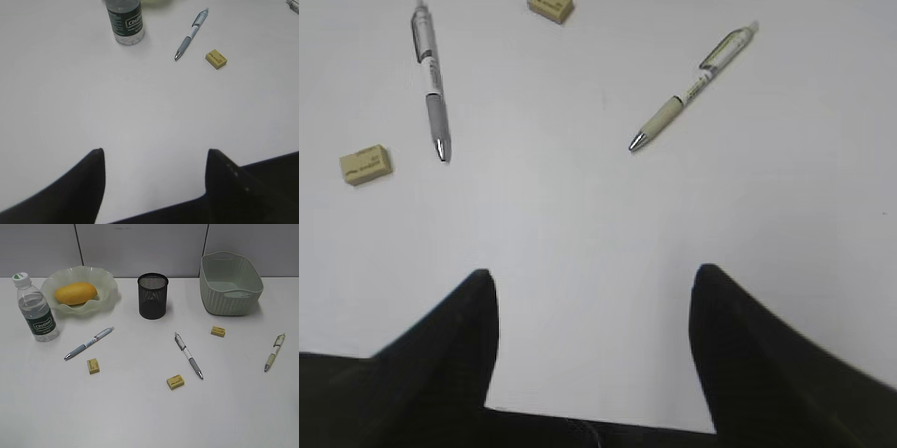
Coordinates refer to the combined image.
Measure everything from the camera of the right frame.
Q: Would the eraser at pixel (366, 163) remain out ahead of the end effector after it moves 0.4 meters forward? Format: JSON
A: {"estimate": false}
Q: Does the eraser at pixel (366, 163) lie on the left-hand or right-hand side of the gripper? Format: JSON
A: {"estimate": "left"}
